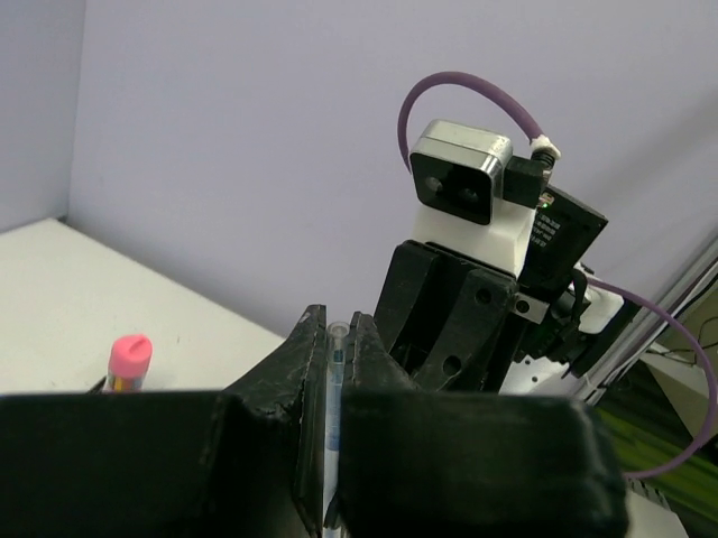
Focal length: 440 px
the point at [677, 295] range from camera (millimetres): 621
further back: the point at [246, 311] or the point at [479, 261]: point at [246, 311]
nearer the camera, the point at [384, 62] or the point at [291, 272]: point at [384, 62]
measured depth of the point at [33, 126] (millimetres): 703
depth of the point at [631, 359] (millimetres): 653
